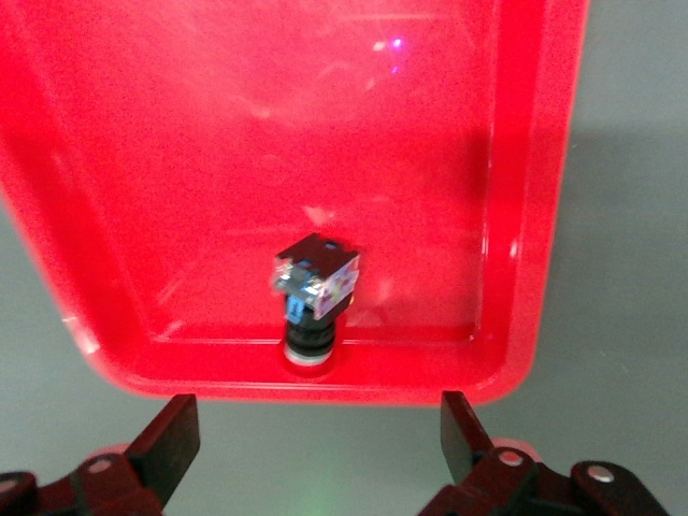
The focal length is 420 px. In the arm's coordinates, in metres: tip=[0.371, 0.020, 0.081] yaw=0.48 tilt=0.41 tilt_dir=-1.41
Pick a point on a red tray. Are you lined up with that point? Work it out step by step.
Red tray: pixel (185, 137)
Going straight down, the gripper lands at: (346, 311)
Error right in the picture ≈ -0.083 m
Error up in the picture ≈ 0.093 m
Picture right, in the arm's axes = (cos(yaw), sin(yaw)) = (cos(0.48), sin(0.48)) = (0.887, 0.462)
Picture up, in the arm's axes = (-sin(yaw), cos(yaw)) = (-0.462, 0.887)
Move = error right × picture right + error up × picture up = -0.083 × (0.887, 0.462) + 0.093 × (-0.462, 0.887) = (-0.117, 0.044) m
Target = tip + move = (0.371, 0.020) + (-0.117, 0.044) = (0.254, 0.064) m
Distance to move = √((-0.117)² + 0.044²) = 0.125 m
Lined up (within 0.02 m)? 0.125 ≥ 0.02, so no
